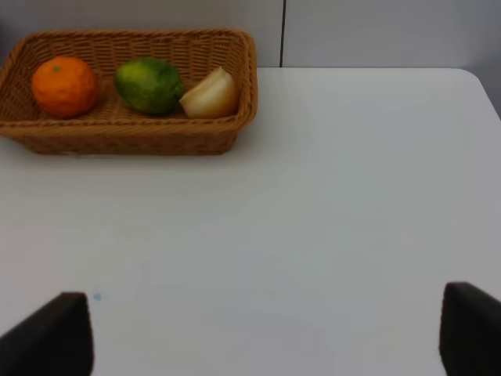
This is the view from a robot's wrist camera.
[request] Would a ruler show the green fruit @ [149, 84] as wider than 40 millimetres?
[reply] yes
